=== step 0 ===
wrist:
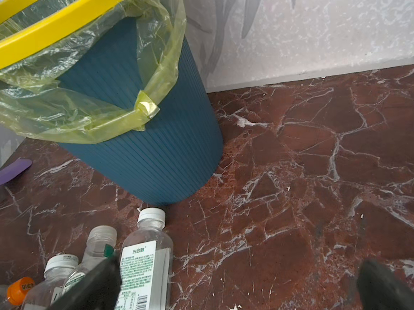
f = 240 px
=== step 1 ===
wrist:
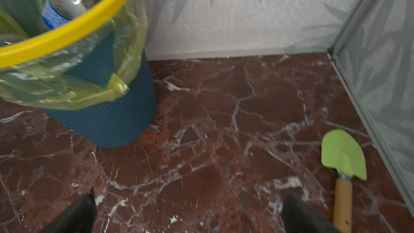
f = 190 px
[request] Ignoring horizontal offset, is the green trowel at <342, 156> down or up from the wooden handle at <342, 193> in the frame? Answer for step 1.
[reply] up
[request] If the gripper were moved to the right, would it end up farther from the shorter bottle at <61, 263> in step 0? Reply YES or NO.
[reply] YES
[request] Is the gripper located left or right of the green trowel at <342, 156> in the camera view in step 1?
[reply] left
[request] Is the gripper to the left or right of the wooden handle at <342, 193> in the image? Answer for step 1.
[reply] left
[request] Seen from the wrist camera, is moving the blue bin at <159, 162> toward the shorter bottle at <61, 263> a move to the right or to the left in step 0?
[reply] left
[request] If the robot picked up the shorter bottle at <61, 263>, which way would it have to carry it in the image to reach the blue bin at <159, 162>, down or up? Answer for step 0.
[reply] up
